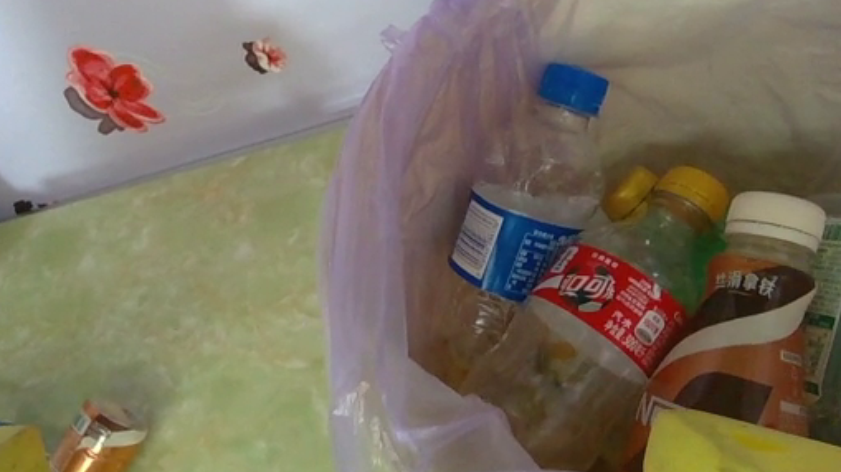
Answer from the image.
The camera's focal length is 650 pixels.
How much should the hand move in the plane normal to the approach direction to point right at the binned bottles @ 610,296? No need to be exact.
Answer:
right by 0.11 m, down by 0.07 m
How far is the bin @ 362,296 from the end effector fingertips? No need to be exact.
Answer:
roughly 0.12 m
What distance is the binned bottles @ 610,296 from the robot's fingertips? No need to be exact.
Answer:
roughly 0.20 m
